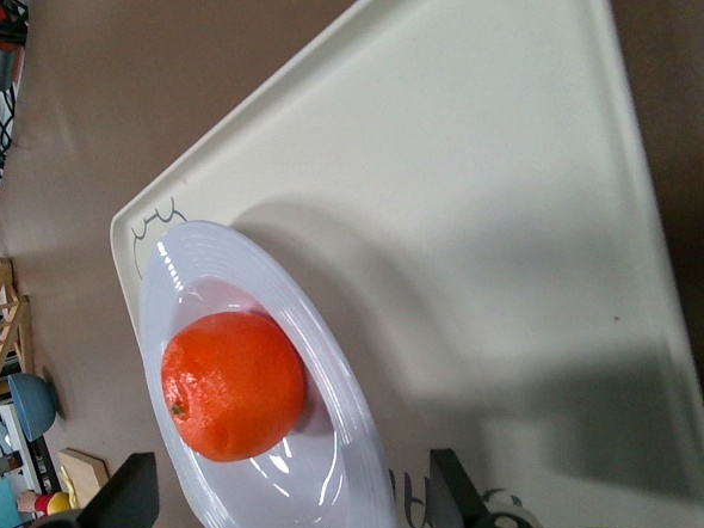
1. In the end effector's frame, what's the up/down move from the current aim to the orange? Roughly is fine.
20 millimetres up
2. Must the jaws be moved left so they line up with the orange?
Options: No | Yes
Yes
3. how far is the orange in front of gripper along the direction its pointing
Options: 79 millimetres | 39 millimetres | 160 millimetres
39 millimetres
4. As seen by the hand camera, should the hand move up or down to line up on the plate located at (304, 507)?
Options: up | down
down
